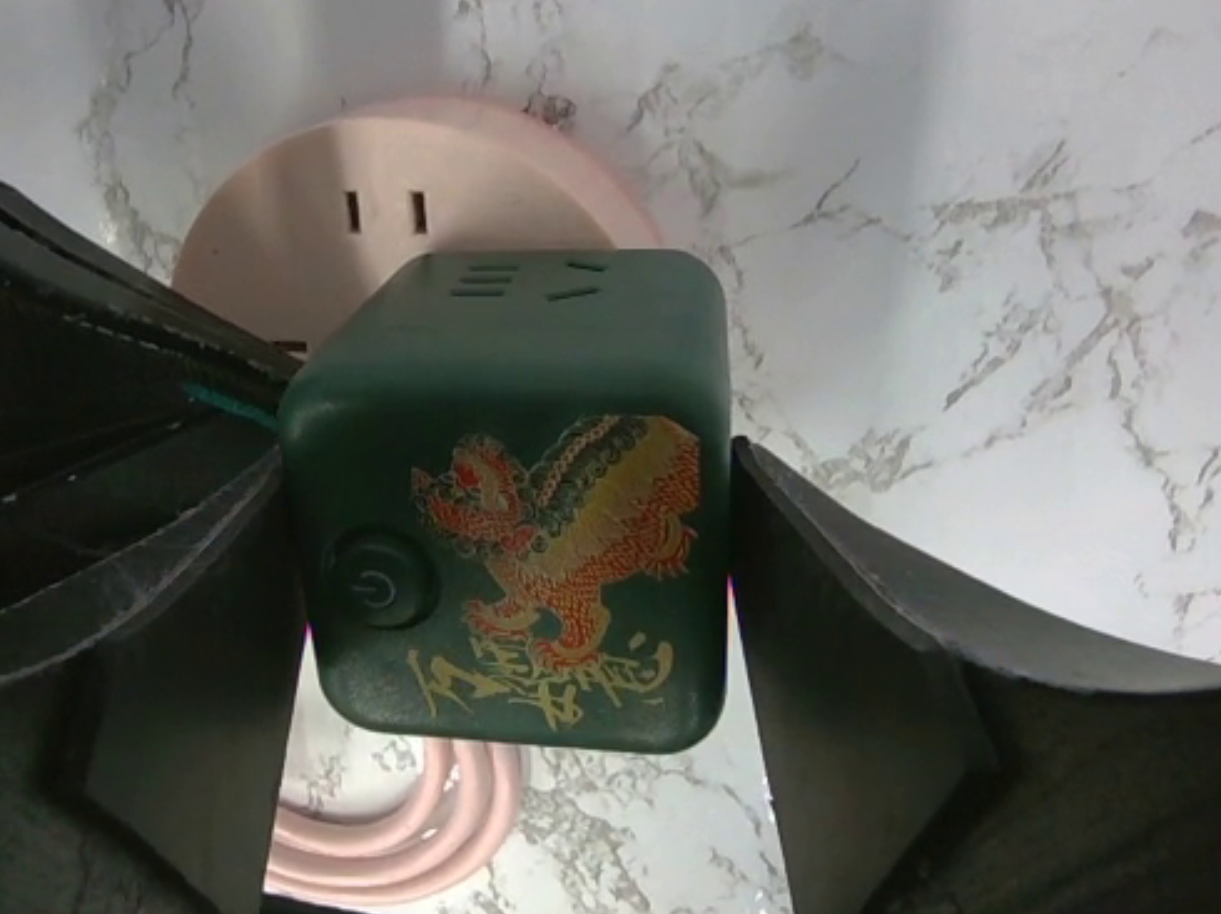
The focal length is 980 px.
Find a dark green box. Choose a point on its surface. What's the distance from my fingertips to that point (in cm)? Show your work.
Where the fingertips would meet: pixel (520, 467), depth ≈ 14.9 cm
Dark green box: pixel (507, 434), depth ≈ 11.5 cm
Ahead = object depth - fingertip depth = 11.5 - 14.9 = -3.4 cm
Right of the fingertips ≈ -0.1 cm
Down from the fingertips ≈ -0.9 cm
Total distance = √(ahead² + right² + down²) = √((-3.4)² + (-0.1)² + (-0.9)²) = 3.5 cm
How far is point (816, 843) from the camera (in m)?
0.102
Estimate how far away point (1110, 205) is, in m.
0.174
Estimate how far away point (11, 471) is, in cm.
14.2
